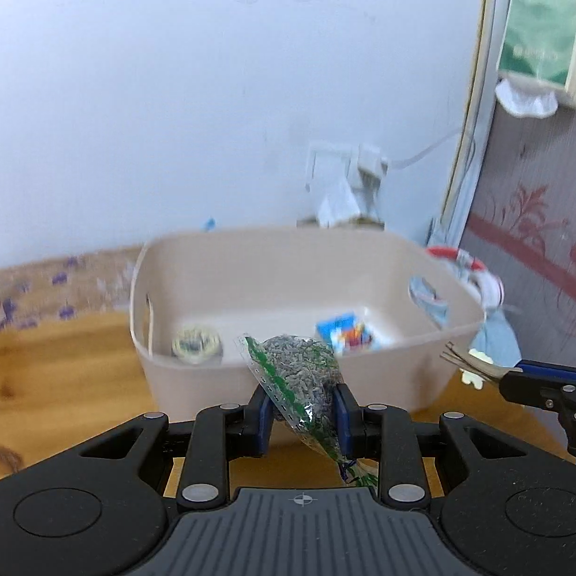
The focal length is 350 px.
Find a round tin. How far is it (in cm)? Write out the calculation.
Location: (197, 345)
Endpoints: (172, 350), (220, 340)
Size in the image = sqrt((220 - 172)^2 + (350 - 340)^2) = 49 px
Real size ≈ 5.3 cm
Distance from the camera = focal length * real size / size in the image = 350 * 5.3 / 49 = 37.9 cm
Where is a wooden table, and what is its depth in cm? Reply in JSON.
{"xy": [23, 376], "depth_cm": 29.7}
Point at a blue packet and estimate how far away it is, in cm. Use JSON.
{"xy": [347, 336], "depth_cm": 35.7}
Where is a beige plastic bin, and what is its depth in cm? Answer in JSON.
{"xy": [203, 387], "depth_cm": 21.2}
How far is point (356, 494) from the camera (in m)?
0.06
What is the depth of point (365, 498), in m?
0.06
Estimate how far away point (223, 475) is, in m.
0.07
